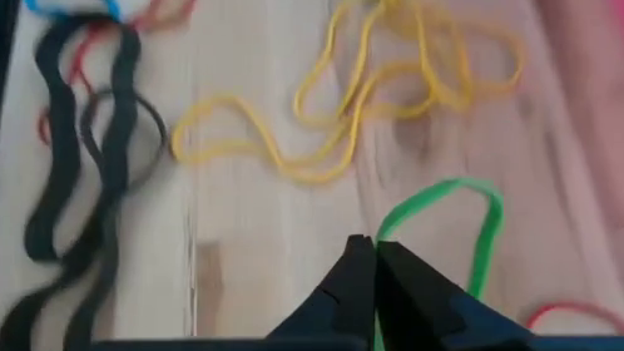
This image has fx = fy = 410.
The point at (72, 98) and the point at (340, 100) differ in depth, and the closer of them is the point at (340, 100).
